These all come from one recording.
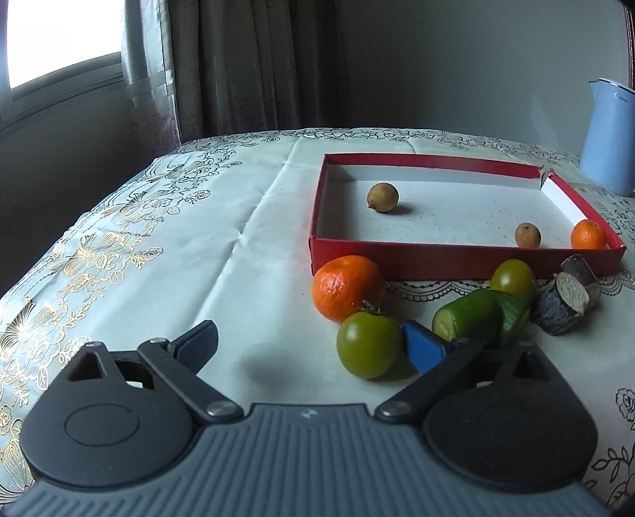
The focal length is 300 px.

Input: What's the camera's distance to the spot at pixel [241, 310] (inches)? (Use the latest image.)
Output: The depth is 8 inches.
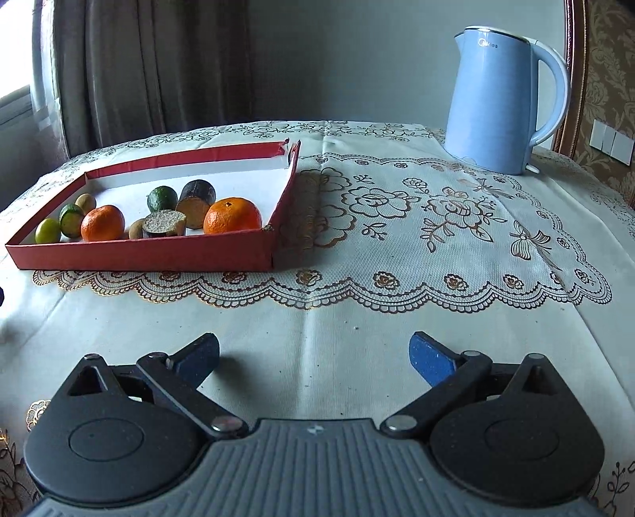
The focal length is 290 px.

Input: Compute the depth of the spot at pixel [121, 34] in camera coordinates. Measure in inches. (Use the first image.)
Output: Roughly 19 inches from the viewpoint.
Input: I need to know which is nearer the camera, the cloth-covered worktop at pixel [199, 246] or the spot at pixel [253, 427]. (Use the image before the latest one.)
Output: Going with the spot at pixel [253, 427].
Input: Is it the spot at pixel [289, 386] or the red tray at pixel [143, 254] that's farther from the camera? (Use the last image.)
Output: The red tray at pixel [143, 254] is the farther one.
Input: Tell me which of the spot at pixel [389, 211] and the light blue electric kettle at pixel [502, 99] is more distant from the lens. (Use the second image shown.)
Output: The light blue electric kettle at pixel [502, 99] sits farther back.
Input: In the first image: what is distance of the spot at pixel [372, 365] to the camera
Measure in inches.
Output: It's about 5 inches away.
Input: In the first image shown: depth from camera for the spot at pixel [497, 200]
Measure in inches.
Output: Around 12 inches.
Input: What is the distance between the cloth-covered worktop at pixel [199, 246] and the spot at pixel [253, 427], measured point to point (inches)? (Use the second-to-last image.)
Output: 9 inches
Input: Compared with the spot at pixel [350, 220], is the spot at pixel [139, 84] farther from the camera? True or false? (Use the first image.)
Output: True
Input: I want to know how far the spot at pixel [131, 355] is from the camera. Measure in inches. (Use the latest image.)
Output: Roughly 6 inches.
